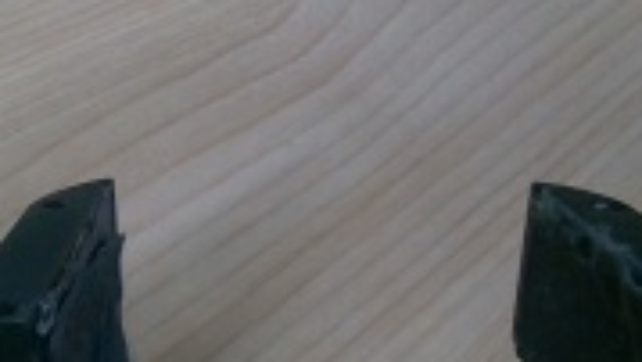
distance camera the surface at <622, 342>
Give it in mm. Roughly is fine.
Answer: 84
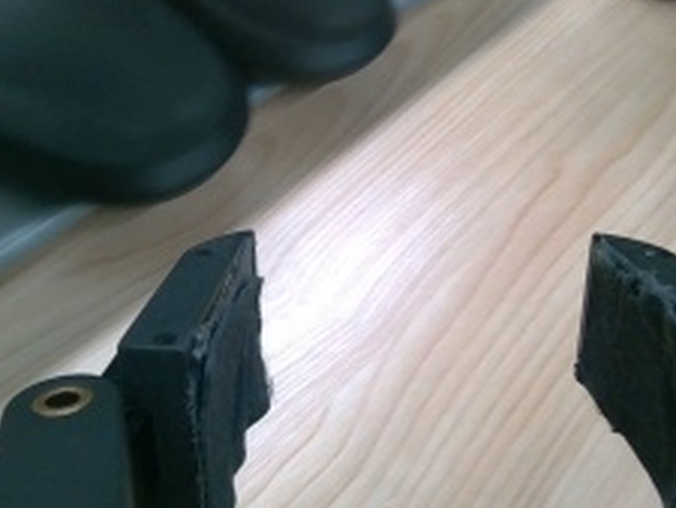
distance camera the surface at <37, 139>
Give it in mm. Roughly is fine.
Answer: 205
